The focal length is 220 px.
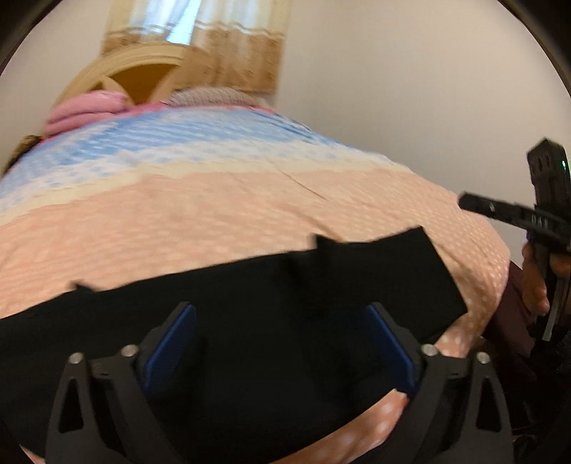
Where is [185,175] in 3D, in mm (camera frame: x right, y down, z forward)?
(-167, -122, 352)

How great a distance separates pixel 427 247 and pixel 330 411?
0.232 m

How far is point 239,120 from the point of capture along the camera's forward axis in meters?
0.823

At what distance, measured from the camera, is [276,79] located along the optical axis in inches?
60.65

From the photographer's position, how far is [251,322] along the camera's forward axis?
15.2 cm

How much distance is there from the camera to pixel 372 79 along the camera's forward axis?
1.127 meters

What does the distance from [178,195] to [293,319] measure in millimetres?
246

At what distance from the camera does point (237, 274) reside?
17.2 centimetres

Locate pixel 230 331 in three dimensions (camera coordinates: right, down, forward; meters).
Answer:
(-0.034, 0.062, 0.143)

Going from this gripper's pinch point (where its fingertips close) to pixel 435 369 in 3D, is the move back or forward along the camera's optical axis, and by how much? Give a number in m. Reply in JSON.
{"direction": "back", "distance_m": 0.080}

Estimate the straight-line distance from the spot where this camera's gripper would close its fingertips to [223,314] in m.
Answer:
0.047

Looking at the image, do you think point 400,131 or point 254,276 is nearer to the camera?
point 254,276

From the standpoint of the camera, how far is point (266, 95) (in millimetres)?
1651

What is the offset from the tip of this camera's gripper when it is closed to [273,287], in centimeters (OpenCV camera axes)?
(-0.4, -0.1, 4.1)

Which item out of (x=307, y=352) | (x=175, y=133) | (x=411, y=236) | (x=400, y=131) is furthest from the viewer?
(x=400, y=131)

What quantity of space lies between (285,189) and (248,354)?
0.911 feet

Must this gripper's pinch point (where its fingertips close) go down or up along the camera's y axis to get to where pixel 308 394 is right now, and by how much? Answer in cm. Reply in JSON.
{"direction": "down", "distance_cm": 6.9}

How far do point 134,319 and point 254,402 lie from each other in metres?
0.101

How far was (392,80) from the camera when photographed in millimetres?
1005

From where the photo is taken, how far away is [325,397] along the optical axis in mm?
123

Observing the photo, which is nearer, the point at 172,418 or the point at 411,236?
the point at 172,418

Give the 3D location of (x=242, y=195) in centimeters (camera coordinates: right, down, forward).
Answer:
(-5.3, -7.2, 31.7)

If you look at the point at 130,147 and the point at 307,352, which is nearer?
the point at 307,352

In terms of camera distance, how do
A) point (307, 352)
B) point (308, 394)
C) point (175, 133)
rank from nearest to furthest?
point (308, 394) < point (307, 352) < point (175, 133)

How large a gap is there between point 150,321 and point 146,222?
5.99 inches

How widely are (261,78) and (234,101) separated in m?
0.474

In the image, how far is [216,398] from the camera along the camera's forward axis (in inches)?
4.34
